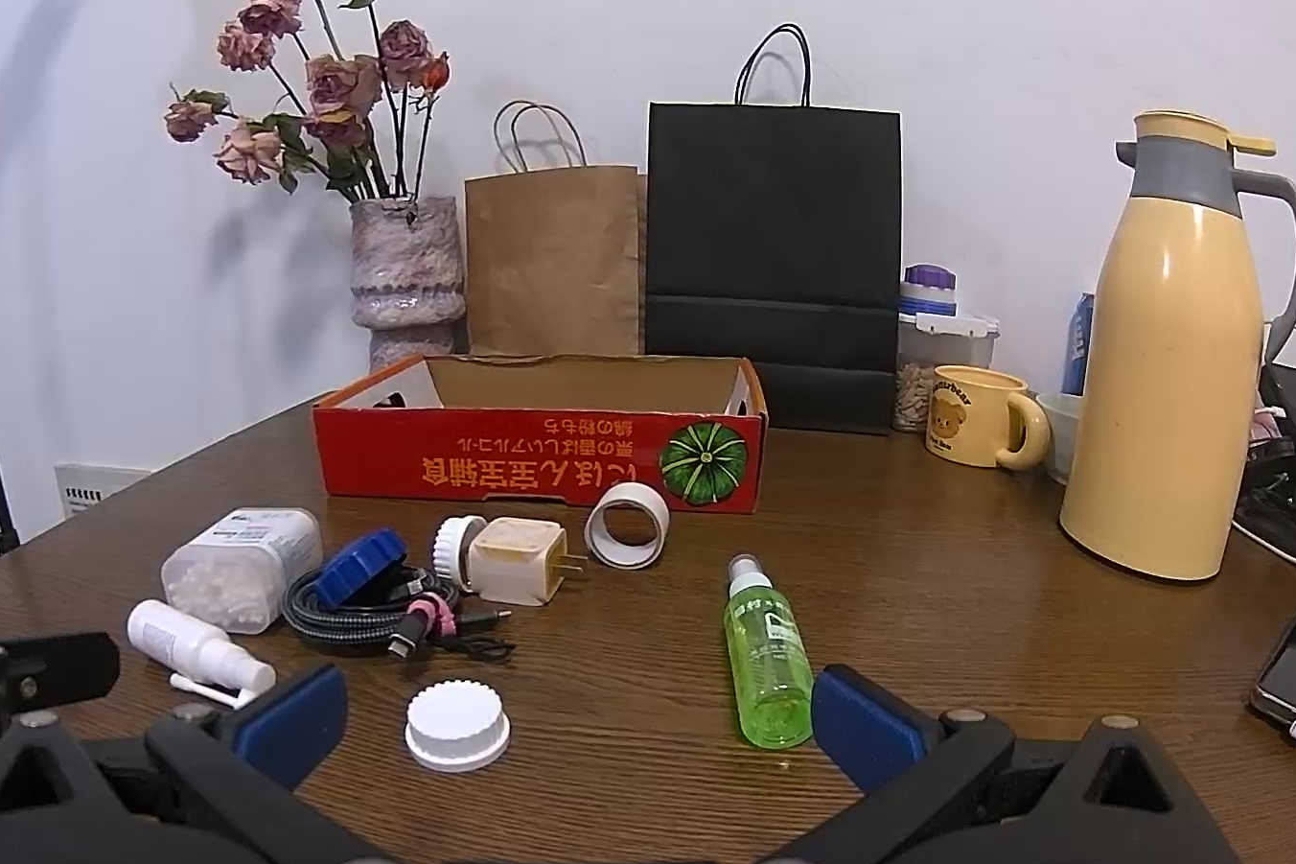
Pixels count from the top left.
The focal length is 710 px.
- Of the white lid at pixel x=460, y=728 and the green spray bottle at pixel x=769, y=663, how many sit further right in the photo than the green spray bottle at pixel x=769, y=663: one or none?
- none
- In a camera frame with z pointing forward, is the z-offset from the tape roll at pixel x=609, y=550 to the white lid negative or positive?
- negative
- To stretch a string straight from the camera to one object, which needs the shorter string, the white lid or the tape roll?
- the white lid
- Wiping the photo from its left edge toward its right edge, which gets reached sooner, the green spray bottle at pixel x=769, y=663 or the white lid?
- the white lid
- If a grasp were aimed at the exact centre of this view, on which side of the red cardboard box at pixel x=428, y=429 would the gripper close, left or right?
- right
